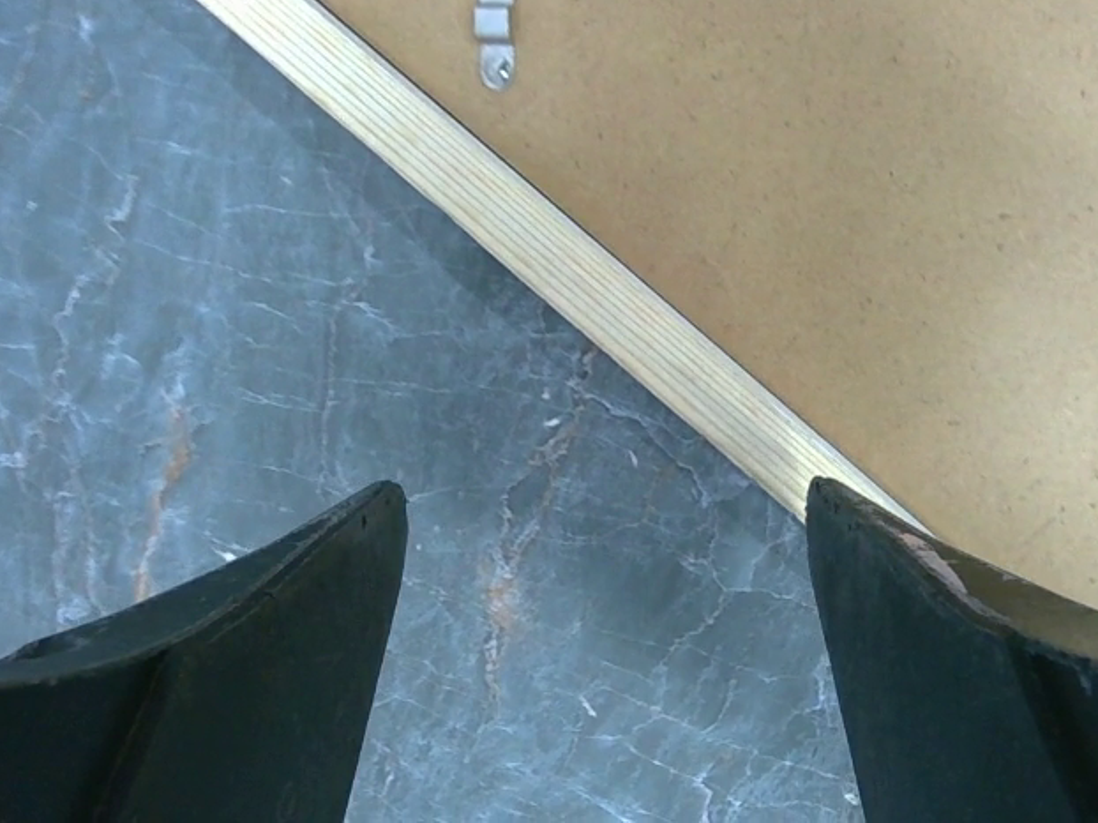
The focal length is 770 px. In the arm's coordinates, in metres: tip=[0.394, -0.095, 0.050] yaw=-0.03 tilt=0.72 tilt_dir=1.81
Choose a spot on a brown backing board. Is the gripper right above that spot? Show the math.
Brown backing board: pixel (971, 191)
Spot straight below the gripper: (637, 448)
Offset right in the picture ≈ 0.069 m
Offset up in the picture ≈ 0.059 m
Picture right, in the arm's axes = (cos(yaw), sin(yaw)) = (cos(-0.03), sin(-0.03)) = (1.000, -0.030)
Picture up, in the arm's axes = (-sin(yaw), cos(yaw)) = (0.030, 1.000)
Move = offset right × picture right + offset up × picture up = 0.069 × (1.000, -0.030) + 0.059 × (0.030, 1.000) = (0.071, 0.057) m
Goal = tip + move = (0.394, -0.095) + (0.071, 0.057) = (0.465, -0.038) m
Length of the move = √(0.071² + 0.057²) = 0.091 m
Lined up (within 0.02 m)? 0.091 ≥ 0.02, so no
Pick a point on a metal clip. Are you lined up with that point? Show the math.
Metal clip: pixel (498, 55)
Spot straight below the gripper: (637, 448)
Offset right in the picture ≈ -0.027 m
Offset up in the picture ≈ 0.087 m
Picture right, in the arm's axes = (cos(yaw), sin(yaw)) = (cos(-0.03), sin(-0.03)) = (1.000, -0.030)
Picture up, in the arm's axes = (-sin(yaw), cos(yaw)) = (0.030, 1.000)
Move = offset right × picture right + offset up × picture up = -0.027 × (1.000, -0.030) + 0.087 × (0.030, 1.000) = (-0.024, 0.088) m
Goal = tip + move = (0.394, -0.095) + (-0.024, 0.088) = (0.370, -0.007) m
Length of the move = √((-0.024)² + 0.088²) = 0.091 m
Lined up (within 0.02 m)? 0.091 ≥ 0.02, so no
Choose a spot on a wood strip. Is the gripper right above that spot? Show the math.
Wood strip: pixel (265, 9)
Spot straight below the gripper: (637, 448)
Offset right in the picture ≈ -0.077 m
Offset up in the picture ≈ 0.099 m
Picture right, in the arm's axes = (cos(yaw), sin(yaw)) = (cos(-0.03), sin(-0.03)) = (1.000, -0.030)
Picture up, in the arm's axes = (-sin(yaw), cos(yaw)) = (0.030, 1.000)
Move = offset right × picture right + offset up × picture up = -0.077 × (1.000, -0.030) + 0.099 × (0.030, 1.000) = (-0.074, 0.101) m
Goal = tip + move = (0.394, -0.095) + (-0.074, 0.101) = (0.320, 0.006) m
Length of the move = √((-0.074)² + 0.101²) = 0.125 m
Lined up (within 0.02 m)? 0.125 ≥ 0.02, so no
